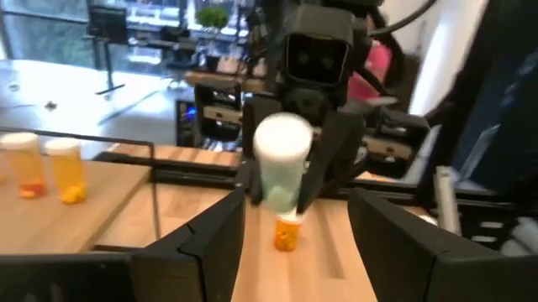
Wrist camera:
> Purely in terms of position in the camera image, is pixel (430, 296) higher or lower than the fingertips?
lower
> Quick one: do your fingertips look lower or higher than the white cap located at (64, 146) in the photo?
lower
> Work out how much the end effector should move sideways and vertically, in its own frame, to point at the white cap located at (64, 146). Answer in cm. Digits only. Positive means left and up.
(+19.8, -2.2)
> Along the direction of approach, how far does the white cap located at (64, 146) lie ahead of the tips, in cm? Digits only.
13.4
